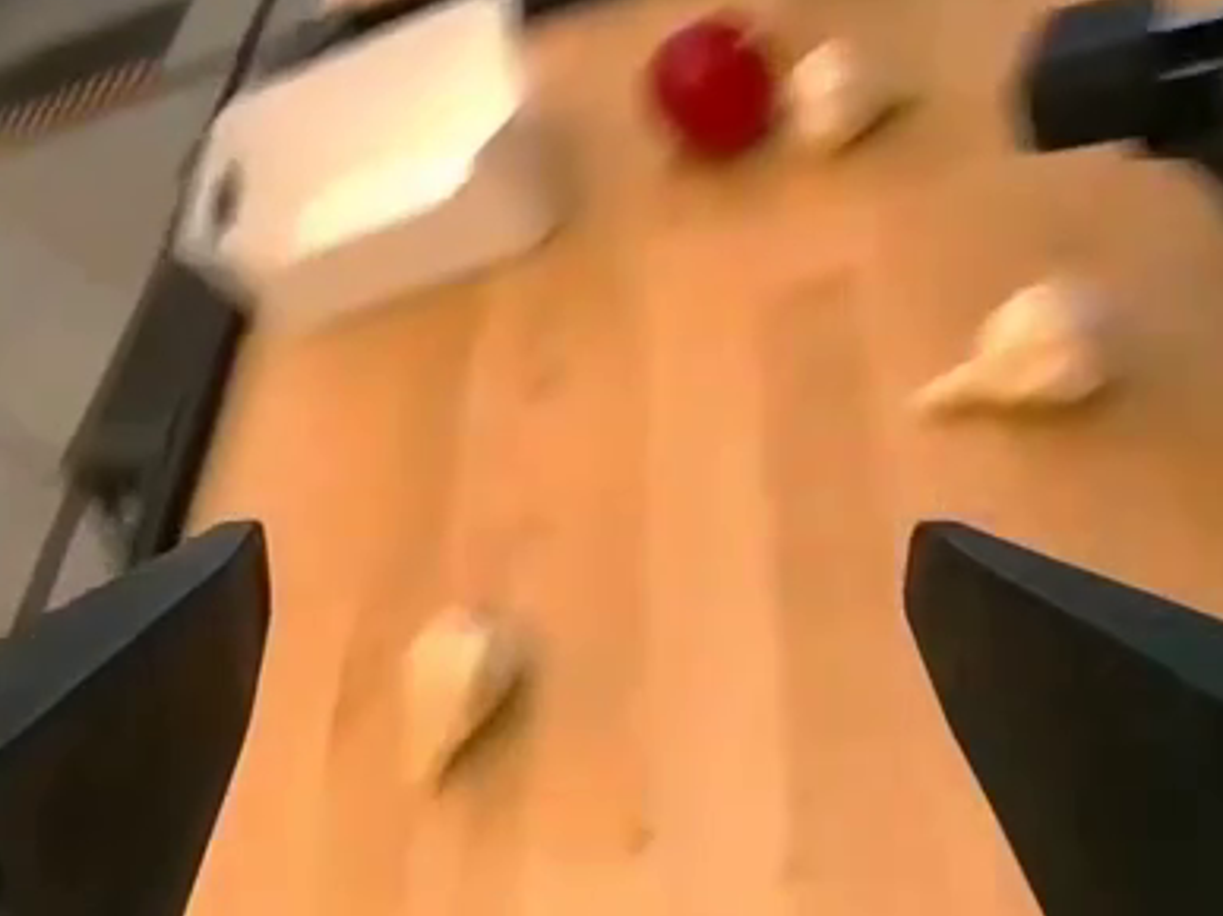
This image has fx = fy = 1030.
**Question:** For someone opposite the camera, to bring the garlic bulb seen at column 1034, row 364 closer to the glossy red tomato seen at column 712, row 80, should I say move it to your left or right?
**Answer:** right

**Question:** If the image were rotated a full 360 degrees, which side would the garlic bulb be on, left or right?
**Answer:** right

